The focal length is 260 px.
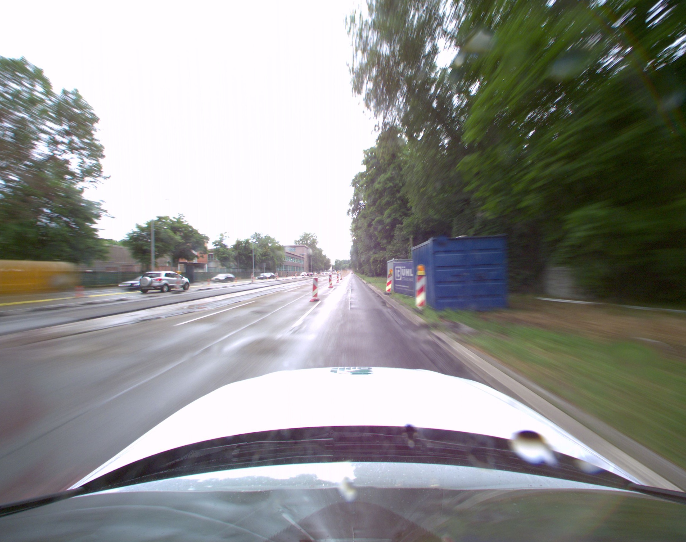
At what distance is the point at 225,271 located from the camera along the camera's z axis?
62035 mm

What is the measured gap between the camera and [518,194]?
314 inches

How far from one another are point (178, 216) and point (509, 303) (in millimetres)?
47447

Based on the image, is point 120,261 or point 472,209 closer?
point 472,209

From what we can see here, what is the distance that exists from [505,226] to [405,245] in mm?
10980

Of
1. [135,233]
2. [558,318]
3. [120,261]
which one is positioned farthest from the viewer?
[120,261]

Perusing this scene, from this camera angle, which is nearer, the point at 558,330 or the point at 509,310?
the point at 558,330

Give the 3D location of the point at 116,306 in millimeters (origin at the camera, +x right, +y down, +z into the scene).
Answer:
(-10283, 1636, 11427)

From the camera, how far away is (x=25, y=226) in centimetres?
1994

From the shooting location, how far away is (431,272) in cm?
827

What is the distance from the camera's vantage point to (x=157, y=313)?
986cm

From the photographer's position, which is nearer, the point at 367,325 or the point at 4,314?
the point at 367,325

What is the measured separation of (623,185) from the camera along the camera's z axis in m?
6.85

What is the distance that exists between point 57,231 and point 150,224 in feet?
39.9

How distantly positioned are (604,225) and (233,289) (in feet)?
72.7

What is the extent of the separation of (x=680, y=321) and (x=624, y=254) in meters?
2.89

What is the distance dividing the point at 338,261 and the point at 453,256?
1811cm

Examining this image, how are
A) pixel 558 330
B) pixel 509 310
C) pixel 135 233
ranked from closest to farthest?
1. pixel 558 330
2. pixel 509 310
3. pixel 135 233

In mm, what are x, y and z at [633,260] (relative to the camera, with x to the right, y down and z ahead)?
(7883, -255, 7093)

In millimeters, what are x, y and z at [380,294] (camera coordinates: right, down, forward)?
(2074, 1535, 16054)

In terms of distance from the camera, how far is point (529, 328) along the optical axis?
19.2 ft

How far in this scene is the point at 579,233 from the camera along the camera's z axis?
585cm

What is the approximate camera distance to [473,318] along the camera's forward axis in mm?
7119
